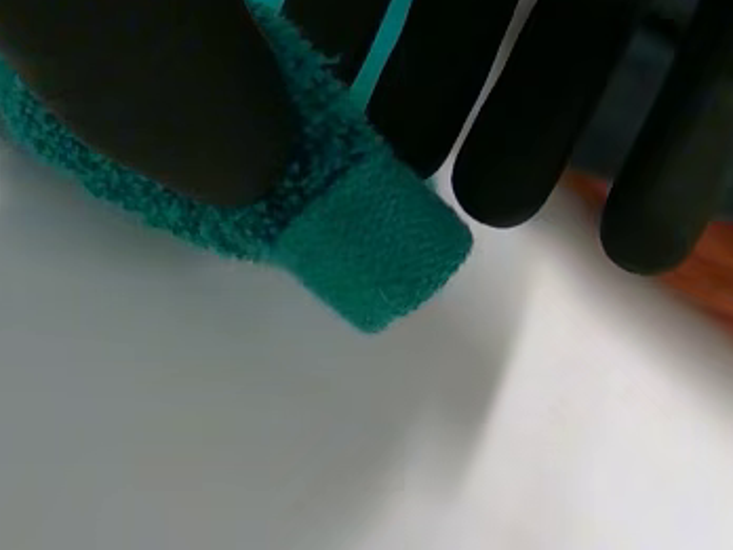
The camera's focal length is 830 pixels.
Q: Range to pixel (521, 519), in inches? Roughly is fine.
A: That's 7 inches.
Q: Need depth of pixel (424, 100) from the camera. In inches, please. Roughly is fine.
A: It's 5 inches away.
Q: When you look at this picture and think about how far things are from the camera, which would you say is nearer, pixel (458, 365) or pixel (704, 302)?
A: The nearer one is pixel (458, 365).
